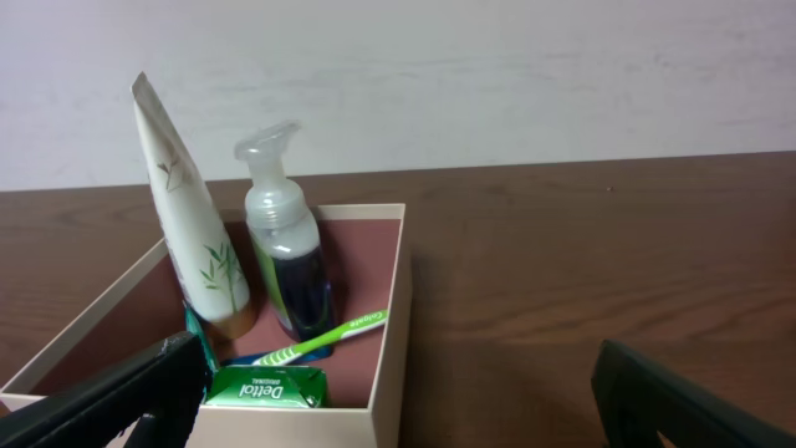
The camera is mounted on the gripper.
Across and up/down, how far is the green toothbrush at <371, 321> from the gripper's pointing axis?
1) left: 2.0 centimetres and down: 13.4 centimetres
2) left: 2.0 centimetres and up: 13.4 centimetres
1
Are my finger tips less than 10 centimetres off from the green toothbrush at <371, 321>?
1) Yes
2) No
2
